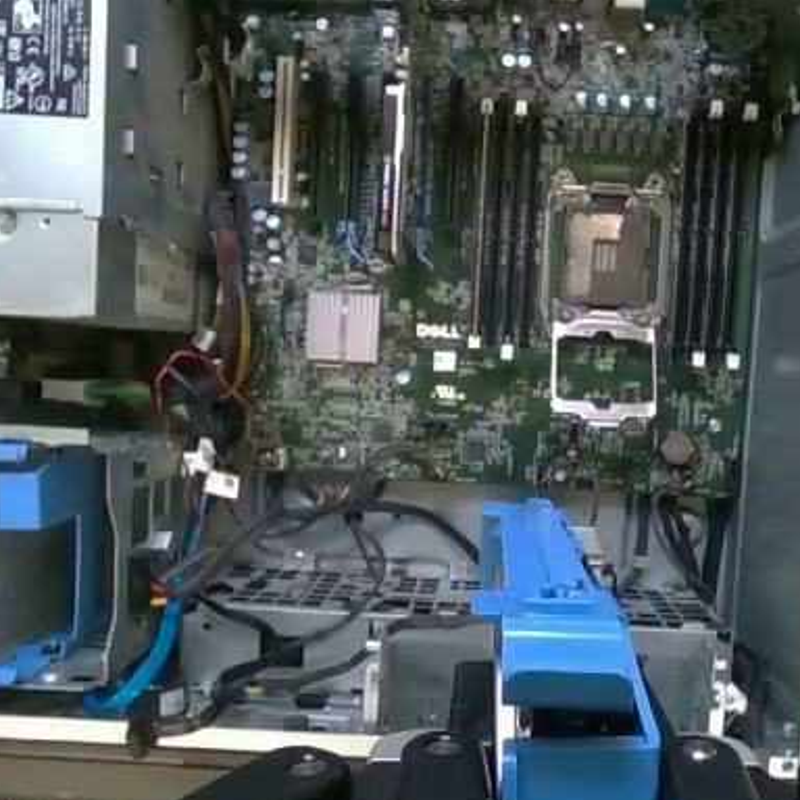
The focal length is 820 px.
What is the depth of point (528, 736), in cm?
10.8
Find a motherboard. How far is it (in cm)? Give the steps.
Pixel: (498, 203)
Edge pixels: (479, 482), (502, 3)
Size in pixels = sqrt((502 - 479)^2 + (482 - 3)^2) = 480 px
True size ≈ 28.8 cm
Distance from the camera = focal length * true size / size in pixels = 820 * 28.8 / 480 = 49.2 cm
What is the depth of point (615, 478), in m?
0.510
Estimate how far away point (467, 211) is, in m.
0.494
